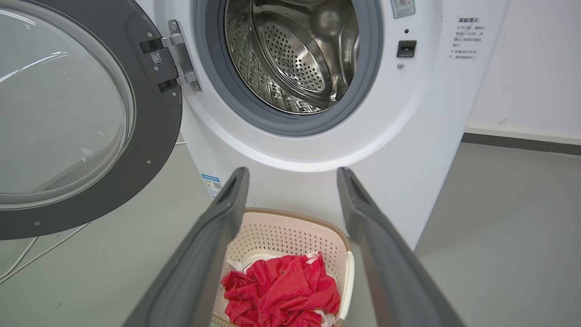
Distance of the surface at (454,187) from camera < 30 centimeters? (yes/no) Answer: No.
